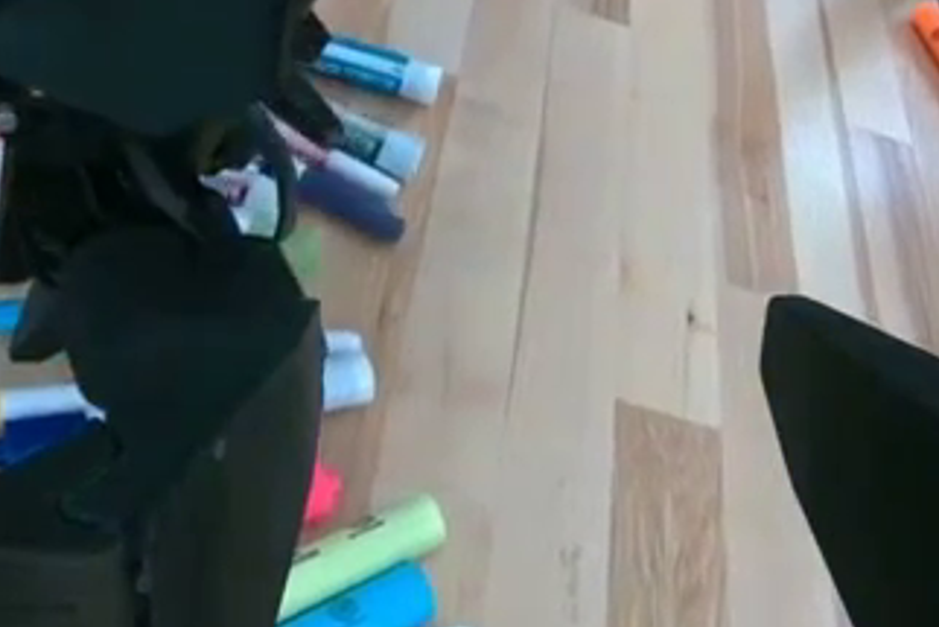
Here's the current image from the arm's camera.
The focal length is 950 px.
how far up or down should you move the gripper, in its own frame, to line up on the white cap seen at <348, 365>? Measure in inches. Use a full sentence. Answer: In the wrist view, the vertical jog that puts the tool tip in line with the white cap seen at <348, 365> is 4.6 in down.
Would a 5 in advance of the TCP along its approach vector fall short of the white cap seen at <348, 365>? Return a boolean. Answer: True
Would a move to the left bring the gripper in line with the white cap seen at <348, 365>? Return a boolean. Answer: True
